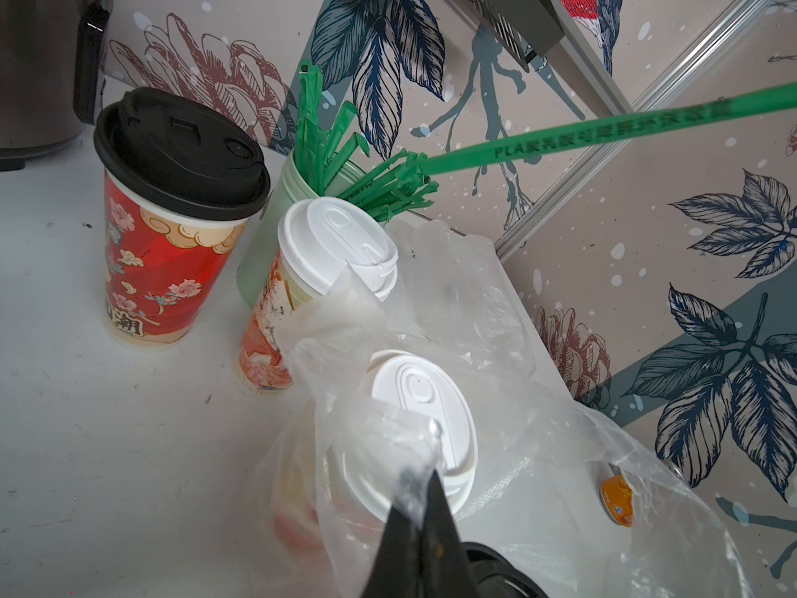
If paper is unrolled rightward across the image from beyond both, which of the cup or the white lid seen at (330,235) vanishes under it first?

the cup

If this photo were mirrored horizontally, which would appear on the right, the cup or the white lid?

the cup

